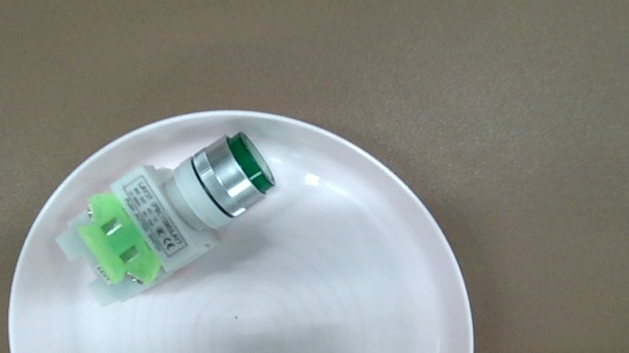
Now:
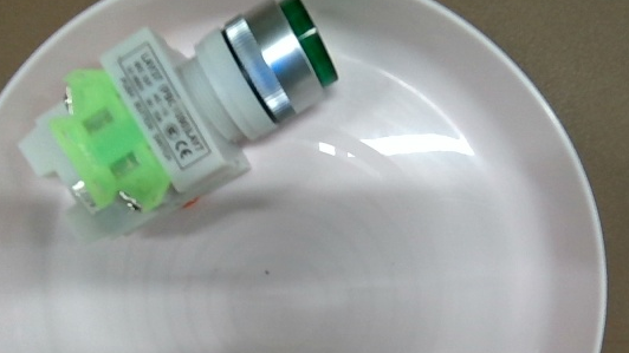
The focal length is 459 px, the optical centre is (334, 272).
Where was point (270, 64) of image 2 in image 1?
[222, 182]
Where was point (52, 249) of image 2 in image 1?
[80, 308]
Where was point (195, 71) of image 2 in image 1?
[174, 189]
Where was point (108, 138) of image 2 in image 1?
[118, 237]
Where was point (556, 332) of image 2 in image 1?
[445, 349]
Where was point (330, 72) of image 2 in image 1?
[266, 182]
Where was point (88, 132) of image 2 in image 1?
[104, 233]
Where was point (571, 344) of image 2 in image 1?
out of view
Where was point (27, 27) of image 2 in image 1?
[58, 154]
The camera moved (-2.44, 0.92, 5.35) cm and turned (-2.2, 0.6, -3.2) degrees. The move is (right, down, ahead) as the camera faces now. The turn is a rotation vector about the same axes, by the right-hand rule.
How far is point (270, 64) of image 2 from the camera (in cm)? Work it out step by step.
Match in image 1: (222, 182)
Lens distortion: small
Without the rotation = (222, 182) rotated by (2.2, -0.6, 3.2) degrees = (222, 157)
Parallax in y = 157 - 64 = 93 px
Pixels from centre = 157 - 272 = -115 px
Depth = (focal length · move down - pixels from centre · move ahead) / parallax = (459 · 0.92 - (-115) · 5.35) / 93 = (422.28 - (-615.25)) / 93 = 1037.53 / 93 = 11.2 cm
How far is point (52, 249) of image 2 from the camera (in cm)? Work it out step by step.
Match in image 1: (80, 308)
Lens distortion: small
Without the rotation = (80, 308) rotated by (2.2, -0.6, 3.2) degrees = (73, 276)
Parallax in y = 276 - 249 = 27 px
Pixels from centre = 276 - 272 = 4 px
Depth = (focal length · move down - pixels from centre · move ahead) / parallax = (459 · 0.92 - 4 · 5.35) / 27 = (422.28 - 21.4) / 27 = 400.88 / 27 = 14.8 cm
